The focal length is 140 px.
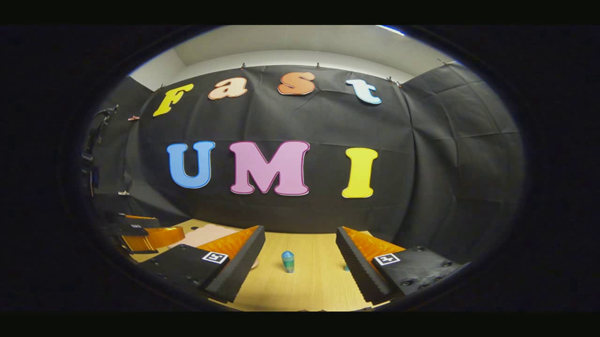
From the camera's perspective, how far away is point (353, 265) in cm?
8.0

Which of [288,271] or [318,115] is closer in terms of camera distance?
[288,271]

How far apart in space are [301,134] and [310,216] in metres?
0.424

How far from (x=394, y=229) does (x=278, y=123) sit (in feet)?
3.134

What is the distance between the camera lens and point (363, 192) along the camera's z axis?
63.3 centimetres

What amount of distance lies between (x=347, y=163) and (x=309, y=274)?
0.544 m

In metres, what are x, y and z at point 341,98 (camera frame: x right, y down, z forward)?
(0.195, -0.437, 0.540)

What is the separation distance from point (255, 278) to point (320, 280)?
0.225 metres

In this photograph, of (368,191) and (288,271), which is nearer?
(288,271)

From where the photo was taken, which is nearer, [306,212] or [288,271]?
[288,271]

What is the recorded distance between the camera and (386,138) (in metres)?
0.582

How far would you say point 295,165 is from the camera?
59.0 cm

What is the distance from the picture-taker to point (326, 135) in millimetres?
572

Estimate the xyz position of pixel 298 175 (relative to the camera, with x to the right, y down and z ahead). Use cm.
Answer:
(-0.6, -2.1, 60.0)

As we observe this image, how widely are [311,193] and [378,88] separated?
2.566 feet

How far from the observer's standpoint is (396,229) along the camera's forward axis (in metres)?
0.696

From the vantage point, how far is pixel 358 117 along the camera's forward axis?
56.1 cm

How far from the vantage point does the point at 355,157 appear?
59.2cm

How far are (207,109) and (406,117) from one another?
1.128 m

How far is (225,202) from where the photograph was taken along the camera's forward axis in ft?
2.070

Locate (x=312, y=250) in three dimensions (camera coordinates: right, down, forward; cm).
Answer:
(5.5, 35.5, 55.0)
